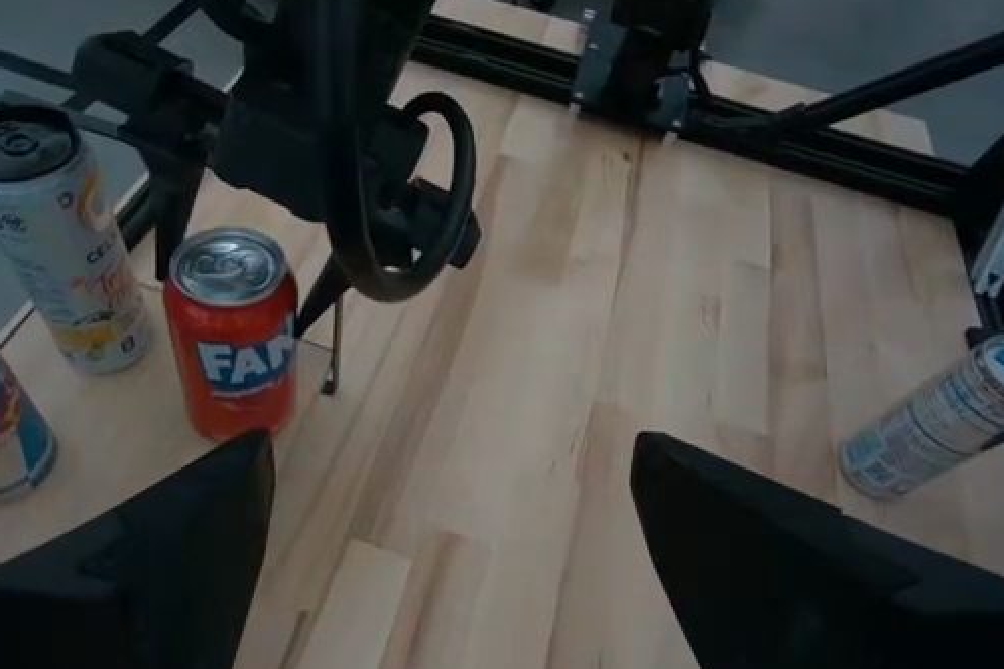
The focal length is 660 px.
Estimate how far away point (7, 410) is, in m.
0.31
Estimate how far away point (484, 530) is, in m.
0.43
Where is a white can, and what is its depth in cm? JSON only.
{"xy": [986, 395], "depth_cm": 38.1}
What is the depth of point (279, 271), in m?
0.31
